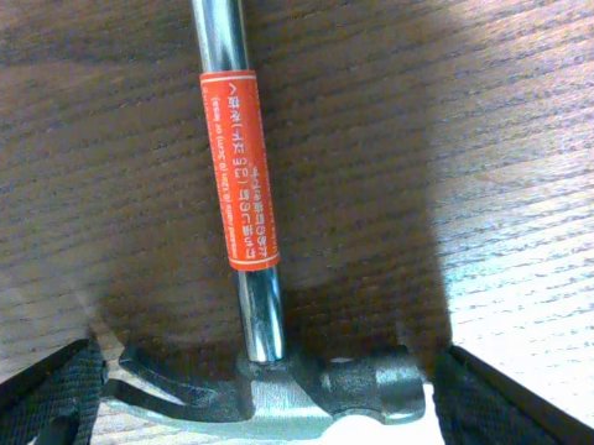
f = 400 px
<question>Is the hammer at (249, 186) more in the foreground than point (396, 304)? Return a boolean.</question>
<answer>True</answer>
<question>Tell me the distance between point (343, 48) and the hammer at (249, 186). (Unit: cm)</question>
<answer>~3.2 cm.</answer>
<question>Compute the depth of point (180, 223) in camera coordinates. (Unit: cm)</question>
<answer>~8.6 cm.</answer>
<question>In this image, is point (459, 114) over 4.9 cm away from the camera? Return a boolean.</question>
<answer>True</answer>
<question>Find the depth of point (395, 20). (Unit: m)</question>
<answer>~0.077 m.</answer>
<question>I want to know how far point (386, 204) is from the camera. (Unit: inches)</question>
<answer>~3.4 in.</answer>
